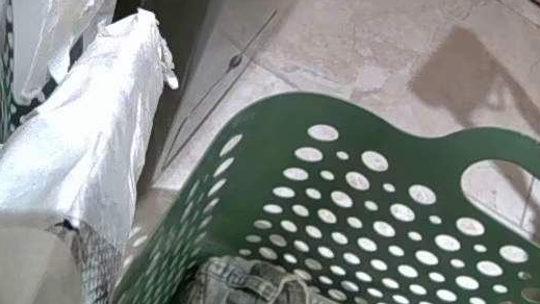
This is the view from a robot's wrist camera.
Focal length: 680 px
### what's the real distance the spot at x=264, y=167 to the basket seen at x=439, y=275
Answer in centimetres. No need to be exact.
It's about 16 centimeters.

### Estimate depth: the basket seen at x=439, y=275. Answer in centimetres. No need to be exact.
53 centimeters from the camera.

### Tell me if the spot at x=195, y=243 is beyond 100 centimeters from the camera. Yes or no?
no

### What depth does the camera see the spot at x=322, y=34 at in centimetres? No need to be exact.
93 centimeters, roughly.

